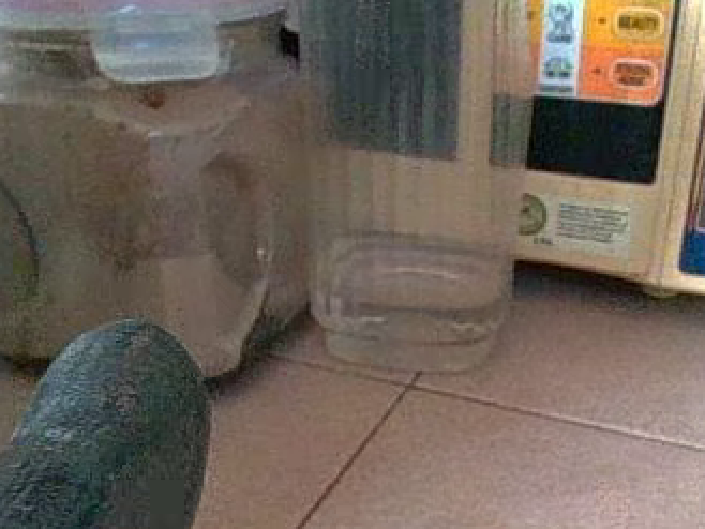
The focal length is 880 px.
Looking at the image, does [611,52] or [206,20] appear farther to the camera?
[611,52]

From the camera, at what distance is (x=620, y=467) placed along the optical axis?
28.9 centimetres

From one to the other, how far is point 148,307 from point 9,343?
0.07m

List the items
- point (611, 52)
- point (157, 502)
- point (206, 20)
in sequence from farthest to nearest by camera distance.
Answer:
point (611, 52)
point (206, 20)
point (157, 502)

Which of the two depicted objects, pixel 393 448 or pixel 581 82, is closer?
pixel 393 448

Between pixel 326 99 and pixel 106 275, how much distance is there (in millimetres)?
103

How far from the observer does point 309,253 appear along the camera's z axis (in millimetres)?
357

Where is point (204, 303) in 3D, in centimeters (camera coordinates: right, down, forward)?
(-5.2, 1.4, 31.7)

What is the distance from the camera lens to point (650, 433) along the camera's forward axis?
0.31 meters

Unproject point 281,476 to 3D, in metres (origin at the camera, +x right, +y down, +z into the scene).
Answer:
(-0.023, 0.072, 0.291)

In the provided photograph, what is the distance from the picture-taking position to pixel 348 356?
0.36 metres

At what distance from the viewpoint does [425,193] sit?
34.8cm

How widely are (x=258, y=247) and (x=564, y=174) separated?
136 millimetres

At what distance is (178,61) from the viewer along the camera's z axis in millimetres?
292

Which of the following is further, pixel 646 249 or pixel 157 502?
pixel 646 249

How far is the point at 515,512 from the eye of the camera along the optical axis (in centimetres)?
26.9

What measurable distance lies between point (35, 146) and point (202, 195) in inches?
2.26

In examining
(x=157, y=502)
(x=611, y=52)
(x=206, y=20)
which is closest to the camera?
(x=157, y=502)

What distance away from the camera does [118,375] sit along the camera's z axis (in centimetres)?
8.9

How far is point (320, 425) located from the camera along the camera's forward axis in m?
0.32

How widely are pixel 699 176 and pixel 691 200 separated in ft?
0.04

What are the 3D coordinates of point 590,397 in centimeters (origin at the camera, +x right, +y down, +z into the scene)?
(9.4, 5.2, 33.1)

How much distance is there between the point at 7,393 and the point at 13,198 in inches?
3.13
